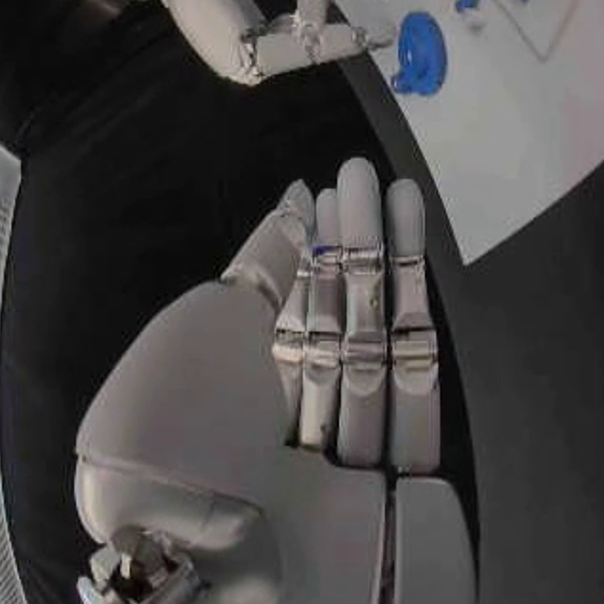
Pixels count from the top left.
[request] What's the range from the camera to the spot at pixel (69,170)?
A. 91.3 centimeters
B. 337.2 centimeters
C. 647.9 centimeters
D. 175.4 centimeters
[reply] A
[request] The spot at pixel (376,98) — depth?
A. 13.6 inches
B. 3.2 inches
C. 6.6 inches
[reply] A
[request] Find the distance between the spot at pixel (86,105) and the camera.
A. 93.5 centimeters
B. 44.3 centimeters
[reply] A
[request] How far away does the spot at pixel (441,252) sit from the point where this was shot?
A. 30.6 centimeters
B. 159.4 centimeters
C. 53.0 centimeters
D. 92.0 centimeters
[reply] A
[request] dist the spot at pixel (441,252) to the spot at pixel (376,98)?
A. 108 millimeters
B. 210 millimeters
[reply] B
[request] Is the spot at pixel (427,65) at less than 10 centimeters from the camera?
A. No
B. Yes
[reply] A
